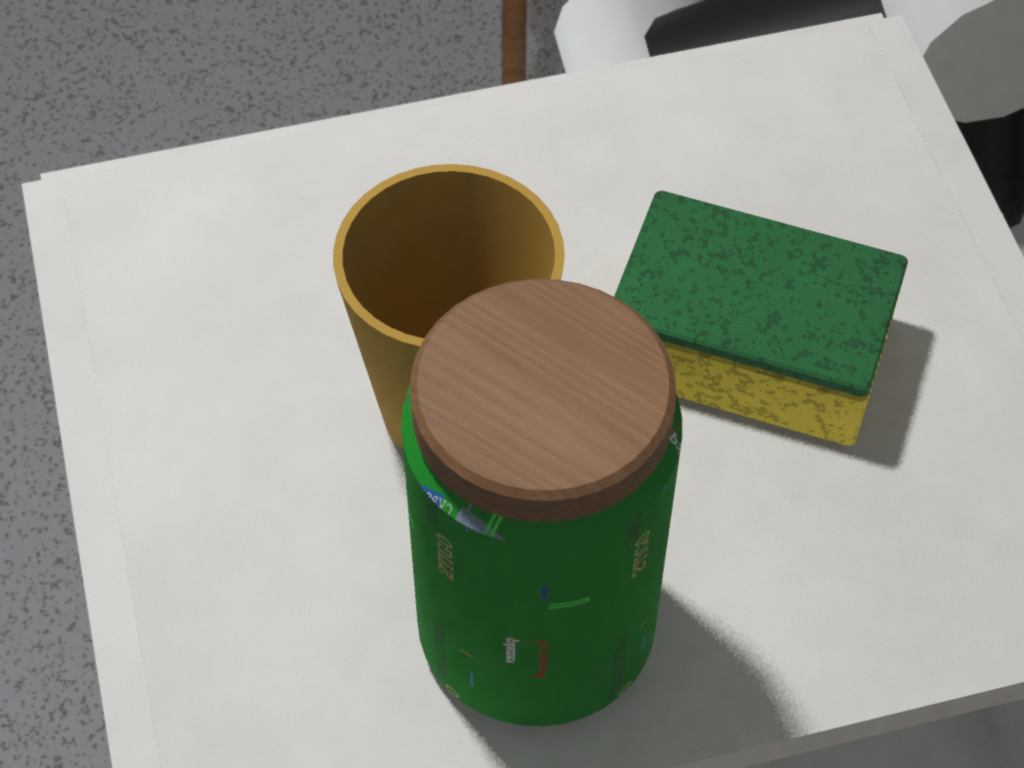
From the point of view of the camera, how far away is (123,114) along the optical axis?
2473mm

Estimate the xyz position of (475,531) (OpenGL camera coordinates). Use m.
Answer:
(-0.010, -0.039, -0.521)

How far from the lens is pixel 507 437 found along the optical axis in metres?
0.51

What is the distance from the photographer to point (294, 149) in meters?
0.75

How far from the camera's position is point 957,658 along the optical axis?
63.5 centimetres

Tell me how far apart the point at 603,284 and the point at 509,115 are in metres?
0.09

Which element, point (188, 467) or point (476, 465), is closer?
point (476, 465)

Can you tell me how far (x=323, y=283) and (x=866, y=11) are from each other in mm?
436

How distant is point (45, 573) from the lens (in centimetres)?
211.4

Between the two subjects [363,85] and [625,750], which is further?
[363,85]

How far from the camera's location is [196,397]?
69.0 cm

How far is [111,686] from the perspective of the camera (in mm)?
629

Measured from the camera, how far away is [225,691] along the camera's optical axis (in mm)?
628

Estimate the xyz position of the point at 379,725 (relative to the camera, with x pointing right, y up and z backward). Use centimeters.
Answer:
(-4.2, -10.8, -62.2)

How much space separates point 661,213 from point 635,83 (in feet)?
0.33

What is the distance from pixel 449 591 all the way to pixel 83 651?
157.7 centimetres

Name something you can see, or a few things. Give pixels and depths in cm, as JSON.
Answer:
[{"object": "sponge", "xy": [764, 313], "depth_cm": 66.4}]
